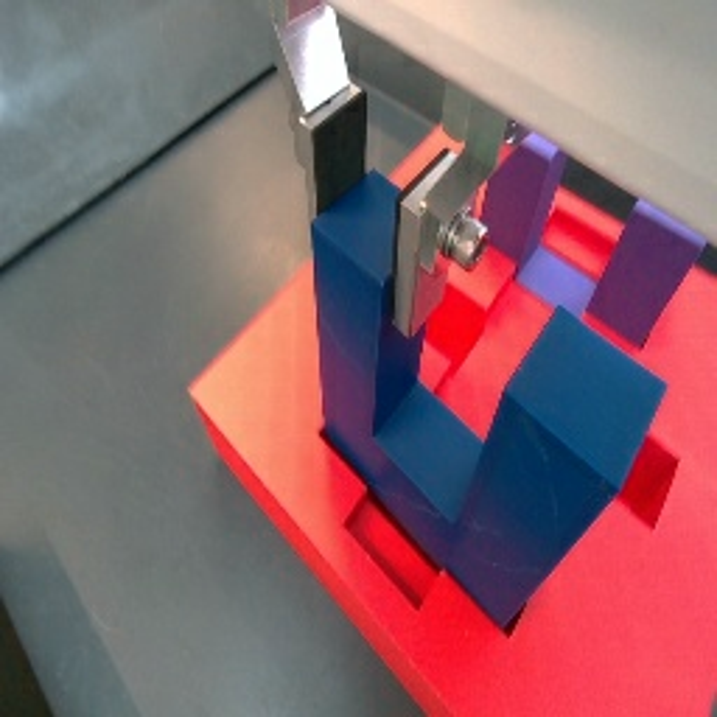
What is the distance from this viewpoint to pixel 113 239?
0.350 m

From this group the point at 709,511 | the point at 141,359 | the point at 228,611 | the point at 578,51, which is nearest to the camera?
the point at 578,51

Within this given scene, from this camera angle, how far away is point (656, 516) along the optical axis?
0.191 m

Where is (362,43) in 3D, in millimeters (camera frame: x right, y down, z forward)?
(12, -230, 424)

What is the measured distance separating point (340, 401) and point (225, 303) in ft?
0.527

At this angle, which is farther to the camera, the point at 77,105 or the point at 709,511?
the point at 77,105

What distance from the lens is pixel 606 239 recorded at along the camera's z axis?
262 mm

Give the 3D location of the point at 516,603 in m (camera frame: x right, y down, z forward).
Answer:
(0.060, 0.066, 0.156)

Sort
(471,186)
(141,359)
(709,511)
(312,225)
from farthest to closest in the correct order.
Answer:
(141,359) → (709,511) → (312,225) → (471,186)

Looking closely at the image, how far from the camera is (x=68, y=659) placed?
218 millimetres

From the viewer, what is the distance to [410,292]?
127 mm

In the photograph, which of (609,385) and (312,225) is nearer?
(609,385)

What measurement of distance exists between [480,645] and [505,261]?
0.159 m

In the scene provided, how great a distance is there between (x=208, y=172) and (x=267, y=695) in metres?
0.312

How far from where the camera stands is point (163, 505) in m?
0.252

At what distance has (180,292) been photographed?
32.3cm

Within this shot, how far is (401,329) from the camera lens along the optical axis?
14.1cm

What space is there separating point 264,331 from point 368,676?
0.141 metres

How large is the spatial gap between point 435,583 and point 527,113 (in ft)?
0.481

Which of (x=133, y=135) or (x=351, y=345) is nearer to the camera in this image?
(x=351, y=345)

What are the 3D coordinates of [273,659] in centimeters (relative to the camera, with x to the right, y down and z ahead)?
(-3.8, 11.2, 21.5)

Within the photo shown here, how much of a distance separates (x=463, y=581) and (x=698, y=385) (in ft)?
0.479

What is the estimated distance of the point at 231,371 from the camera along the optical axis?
0.227 metres
